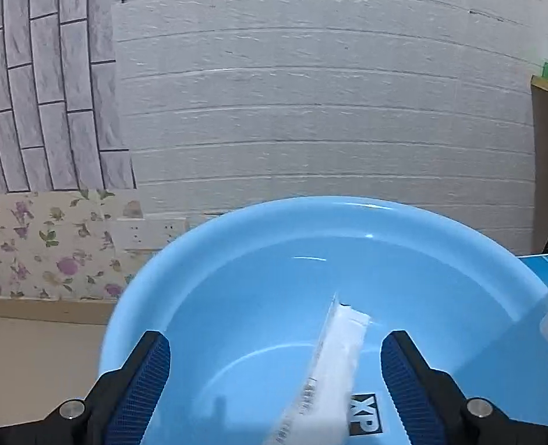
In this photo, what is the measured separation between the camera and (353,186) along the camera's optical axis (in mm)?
773

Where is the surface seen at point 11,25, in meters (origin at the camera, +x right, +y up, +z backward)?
(-0.553, 0.428, -0.520)

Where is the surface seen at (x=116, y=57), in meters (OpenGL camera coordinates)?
(-0.305, 0.325, -0.598)

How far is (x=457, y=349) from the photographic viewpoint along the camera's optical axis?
22.5 cm

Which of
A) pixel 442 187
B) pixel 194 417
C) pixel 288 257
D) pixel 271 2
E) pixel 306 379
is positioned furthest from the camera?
pixel 442 187

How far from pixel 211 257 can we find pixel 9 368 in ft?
3.510

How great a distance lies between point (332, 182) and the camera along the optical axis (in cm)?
76.7

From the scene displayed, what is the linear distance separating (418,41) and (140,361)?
72.5 cm

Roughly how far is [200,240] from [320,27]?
53.8 centimetres

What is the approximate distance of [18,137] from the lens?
2.165 ft

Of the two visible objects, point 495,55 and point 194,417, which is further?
point 495,55

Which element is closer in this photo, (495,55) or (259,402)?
(259,402)

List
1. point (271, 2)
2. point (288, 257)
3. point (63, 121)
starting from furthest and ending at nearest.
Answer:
1. point (63, 121)
2. point (271, 2)
3. point (288, 257)

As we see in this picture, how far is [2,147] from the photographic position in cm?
66.6

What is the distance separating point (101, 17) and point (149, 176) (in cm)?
35.8

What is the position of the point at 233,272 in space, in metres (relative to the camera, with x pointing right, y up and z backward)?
(-0.028, -0.034, -0.245)

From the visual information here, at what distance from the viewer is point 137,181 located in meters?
0.744

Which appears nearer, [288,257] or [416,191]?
[288,257]

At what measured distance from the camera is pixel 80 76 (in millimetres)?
607

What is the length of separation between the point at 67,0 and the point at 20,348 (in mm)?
1008

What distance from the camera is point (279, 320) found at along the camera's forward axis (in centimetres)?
26.3

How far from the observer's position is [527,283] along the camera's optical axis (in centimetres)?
18.3

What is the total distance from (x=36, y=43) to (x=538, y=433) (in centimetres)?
85.9
